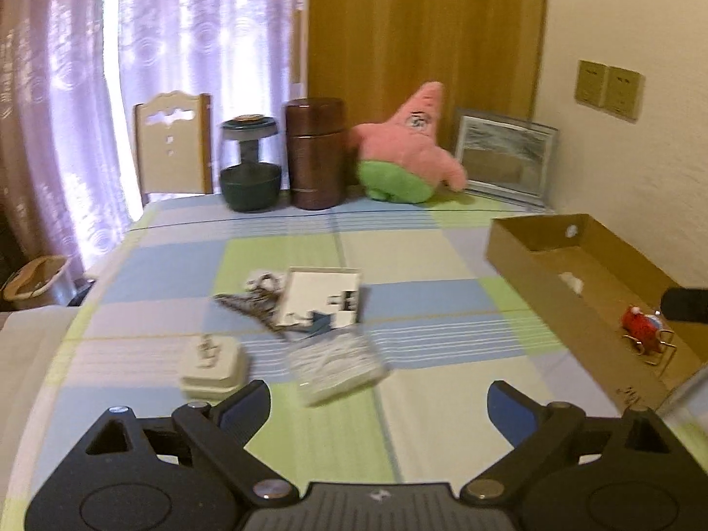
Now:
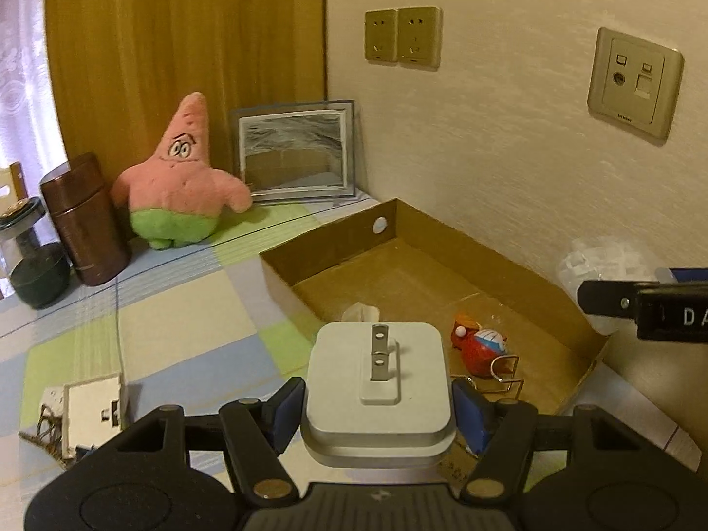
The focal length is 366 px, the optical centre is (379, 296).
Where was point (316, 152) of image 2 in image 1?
[521, 162]
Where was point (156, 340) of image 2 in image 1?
[381, 261]
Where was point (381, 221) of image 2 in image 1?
[573, 228]
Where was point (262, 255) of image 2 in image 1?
[496, 221]
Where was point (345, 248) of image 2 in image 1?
[545, 239]
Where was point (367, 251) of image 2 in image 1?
[557, 249]
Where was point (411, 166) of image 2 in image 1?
[598, 193]
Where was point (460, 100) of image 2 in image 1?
[648, 149]
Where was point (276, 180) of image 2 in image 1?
[482, 175]
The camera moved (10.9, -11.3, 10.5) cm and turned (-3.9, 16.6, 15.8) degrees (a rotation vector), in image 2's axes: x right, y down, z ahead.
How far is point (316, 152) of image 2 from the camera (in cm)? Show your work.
Match in image 1: (521, 162)
Lens distortion: too large to triangulate
Depth by eye ≈ 58.2 cm
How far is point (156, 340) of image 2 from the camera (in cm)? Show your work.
Match in image 1: (381, 261)
Lens distortion: too large to triangulate
Depth by eye ≈ 37.7 cm
